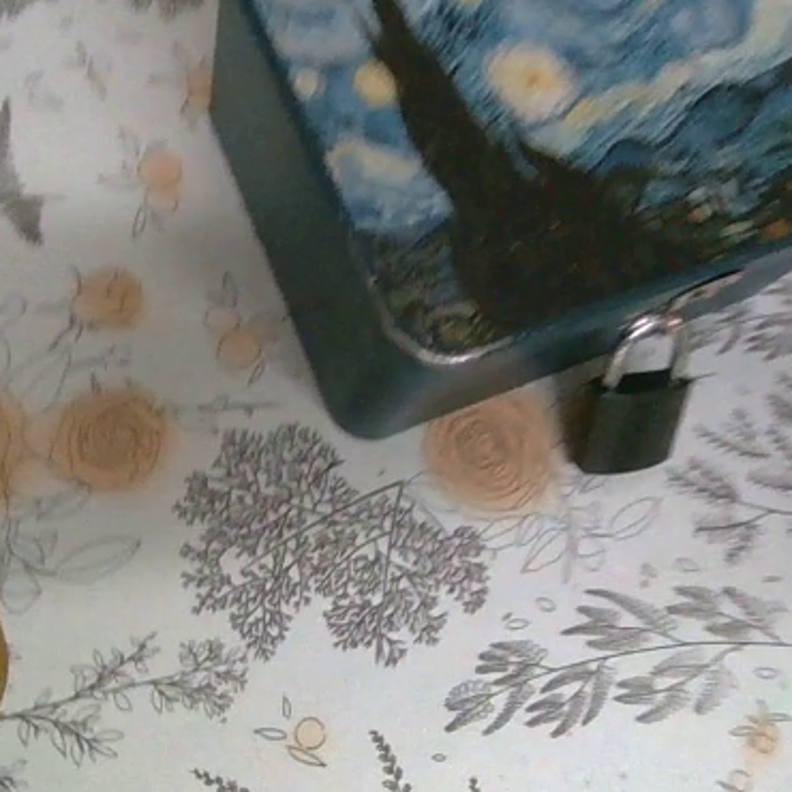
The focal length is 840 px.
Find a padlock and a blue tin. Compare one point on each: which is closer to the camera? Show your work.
Padlock: at (623, 420), depth ≈ 23.4 cm
Blue tin: at (529, 105), depth ≈ 20.2 cm
Compare the depths: 20.2 < 23.4
Closer: blue tin
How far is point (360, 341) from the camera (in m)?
0.188
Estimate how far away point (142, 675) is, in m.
0.200
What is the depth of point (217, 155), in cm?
26.1
